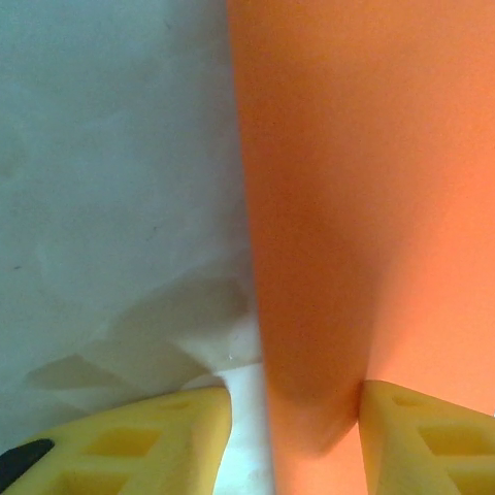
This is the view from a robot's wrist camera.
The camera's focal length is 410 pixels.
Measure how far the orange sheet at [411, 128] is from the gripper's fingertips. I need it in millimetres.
64 mm.
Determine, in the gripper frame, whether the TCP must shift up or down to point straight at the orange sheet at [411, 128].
Up.
